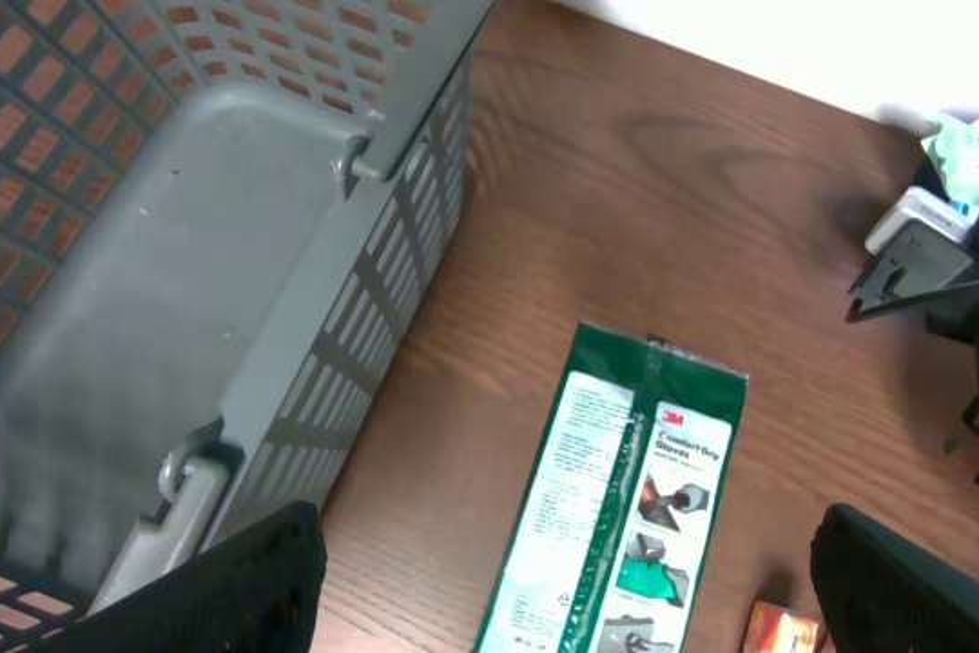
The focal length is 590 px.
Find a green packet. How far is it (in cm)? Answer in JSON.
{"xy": [599, 581], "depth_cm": 40.2}
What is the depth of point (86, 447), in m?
0.387
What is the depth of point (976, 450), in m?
0.464
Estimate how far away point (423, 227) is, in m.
0.314
